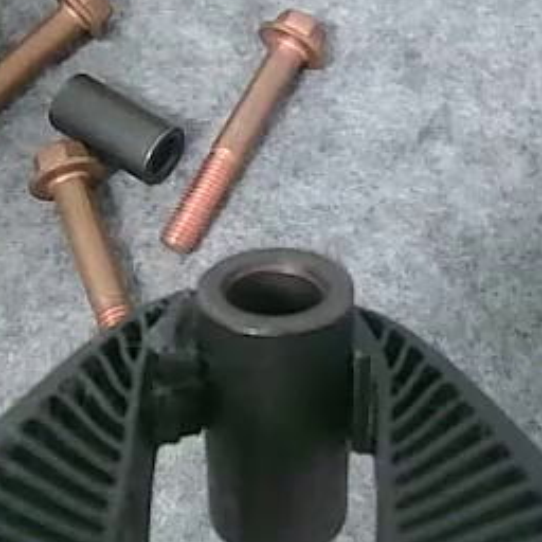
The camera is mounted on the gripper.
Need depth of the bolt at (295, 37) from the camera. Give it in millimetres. From the viewpoint of this photo, the bolt at (295, 37) is 268 millimetres away.
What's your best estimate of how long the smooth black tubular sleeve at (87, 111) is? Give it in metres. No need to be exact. The overall length of the smooth black tubular sleeve at (87, 111) works out to 0.04 metres.
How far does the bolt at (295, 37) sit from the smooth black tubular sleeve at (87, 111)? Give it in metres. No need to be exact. The bolt at (295, 37) lies at a distance from the smooth black tubular sleeve at (87, 111) of about 0.06 metres.
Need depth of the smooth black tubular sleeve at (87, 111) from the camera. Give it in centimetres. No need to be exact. The distance from the camera to the smooth black tubular sleeve at (87, 111) is 26 centimetres.
